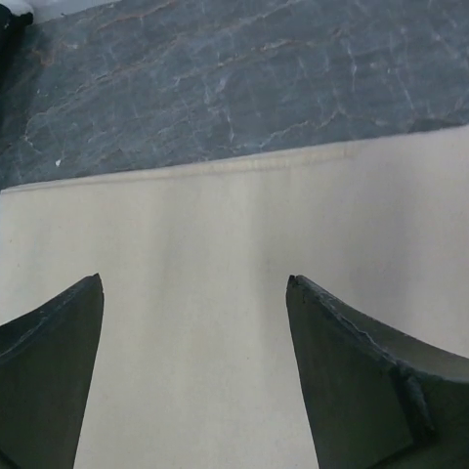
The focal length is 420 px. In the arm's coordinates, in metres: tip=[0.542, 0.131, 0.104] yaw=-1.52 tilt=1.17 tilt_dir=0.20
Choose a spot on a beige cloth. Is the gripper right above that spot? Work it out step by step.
Beige cloth: pixel (446, 225)
Going straight down, the gripper lands at: (251, 305)
Error right in the image ≈ 0.098 m
Error up in the image ≈ 0.034 m
Image right, in the arm's axes = (cos(yaw), sin(yaw)) = (cos(-1.52), sin(-1.52)) = (0.051, -0.999)
Image up, in the arm's axes = (-sin(yaw), cos(yaw)) = (0.999, 0.051)
Move = error right × image right + error up × image up = 0.098 × (0.051, -0.999) + 0.034 × (0.999, 0.051) = (0.039, -0.096) m
New position = tip + move = (0.542, 0.131) + (0.039, -0.096) = (0.581, 0.035) m
Length of the move = √(0.039² + (-0.096)²) = 0.104 m
Lined up (within 0.02 m)? 0.104 ≥ 0.02, so no
